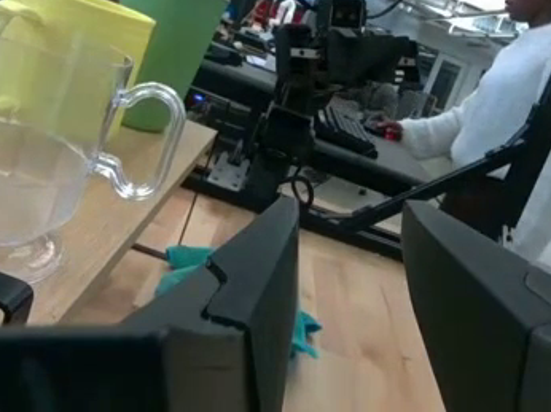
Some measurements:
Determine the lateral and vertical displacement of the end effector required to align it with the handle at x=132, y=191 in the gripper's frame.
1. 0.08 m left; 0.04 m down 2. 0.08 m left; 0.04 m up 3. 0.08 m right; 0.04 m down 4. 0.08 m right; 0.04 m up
1. 0.08 m left; 0.04 m down
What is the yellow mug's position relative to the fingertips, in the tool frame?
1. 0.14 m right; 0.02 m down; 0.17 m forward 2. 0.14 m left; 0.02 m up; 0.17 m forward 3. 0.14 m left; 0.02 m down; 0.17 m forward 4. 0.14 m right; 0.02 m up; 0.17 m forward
2. 0.14 m left; 0.02 m up; 0.17 m forward
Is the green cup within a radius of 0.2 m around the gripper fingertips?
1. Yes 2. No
2. No
